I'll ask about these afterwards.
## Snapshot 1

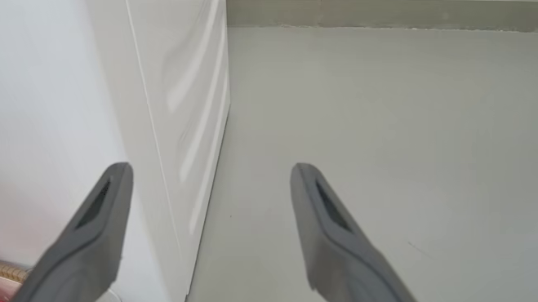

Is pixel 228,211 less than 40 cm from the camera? nope
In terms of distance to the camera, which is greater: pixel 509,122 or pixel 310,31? pixel 310,31
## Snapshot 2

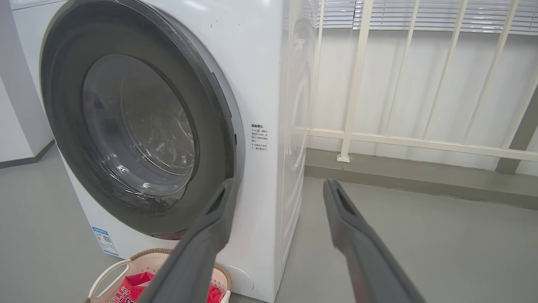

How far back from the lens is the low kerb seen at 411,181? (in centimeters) 115.1
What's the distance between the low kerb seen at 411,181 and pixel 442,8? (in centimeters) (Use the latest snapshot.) 85.8
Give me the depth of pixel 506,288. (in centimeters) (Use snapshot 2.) 61.6
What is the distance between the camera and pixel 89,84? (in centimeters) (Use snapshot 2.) 48.8
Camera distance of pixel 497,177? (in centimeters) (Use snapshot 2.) 117.4
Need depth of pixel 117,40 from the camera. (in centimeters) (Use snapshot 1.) 23.7
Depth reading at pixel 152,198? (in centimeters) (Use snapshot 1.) 33.2
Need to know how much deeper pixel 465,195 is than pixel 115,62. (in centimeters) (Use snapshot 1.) 44.6
